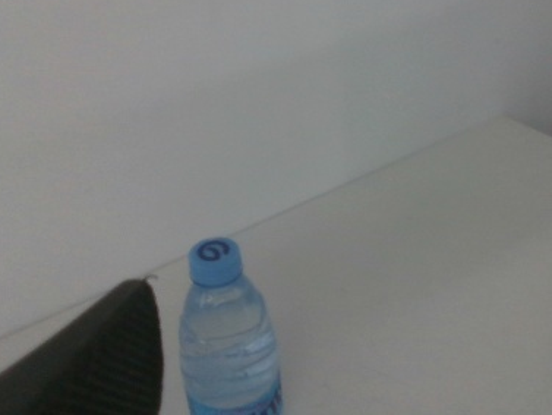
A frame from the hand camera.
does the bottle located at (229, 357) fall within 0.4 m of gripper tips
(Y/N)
Y
